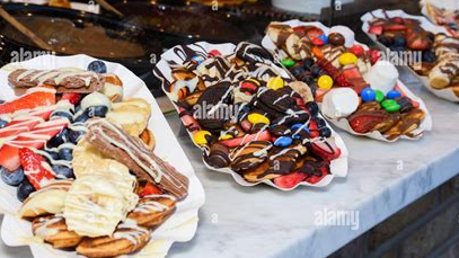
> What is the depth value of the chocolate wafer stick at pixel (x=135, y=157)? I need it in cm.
72.9 centimetres
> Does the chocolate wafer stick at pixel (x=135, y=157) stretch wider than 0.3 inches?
yes
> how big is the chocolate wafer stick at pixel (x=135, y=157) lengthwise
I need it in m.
0.086 metres
